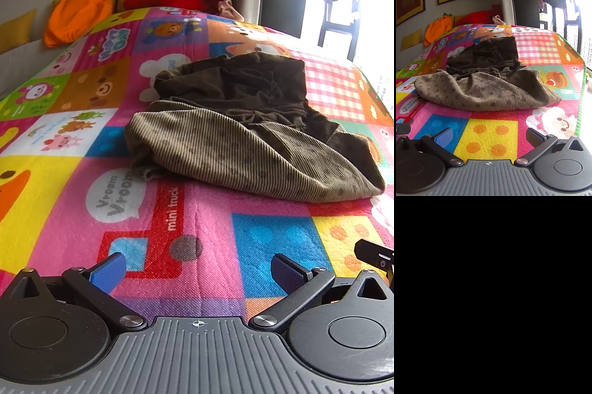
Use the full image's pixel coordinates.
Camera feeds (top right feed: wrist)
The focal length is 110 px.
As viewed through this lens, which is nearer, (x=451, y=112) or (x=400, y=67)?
(x=451, y=112)

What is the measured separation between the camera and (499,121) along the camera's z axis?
0.236 meters

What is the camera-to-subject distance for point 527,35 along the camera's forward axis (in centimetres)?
46.1

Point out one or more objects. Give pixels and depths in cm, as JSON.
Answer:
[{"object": "yellow cushion", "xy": [411, 39], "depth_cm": 116.5}, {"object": "orange cushion", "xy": [438, 28], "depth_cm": 105.1}]

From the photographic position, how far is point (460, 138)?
0.202 meters

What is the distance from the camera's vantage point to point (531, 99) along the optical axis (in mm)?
256

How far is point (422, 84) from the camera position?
1.022 ft

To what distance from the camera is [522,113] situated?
0.827 feet

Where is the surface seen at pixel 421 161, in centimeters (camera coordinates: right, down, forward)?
(-4.2, 3.6, 4.8)

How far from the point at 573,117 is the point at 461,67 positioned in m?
0.452

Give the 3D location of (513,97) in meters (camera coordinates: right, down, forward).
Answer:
(0.044, -0.002, 0.260)

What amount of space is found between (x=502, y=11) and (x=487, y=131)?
0.994 meters

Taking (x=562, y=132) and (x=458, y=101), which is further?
(x=458, y=101)

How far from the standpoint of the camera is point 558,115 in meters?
0.242

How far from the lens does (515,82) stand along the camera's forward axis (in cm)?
31.8

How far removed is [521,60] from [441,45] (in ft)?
1.886

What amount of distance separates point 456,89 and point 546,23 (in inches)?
141.58
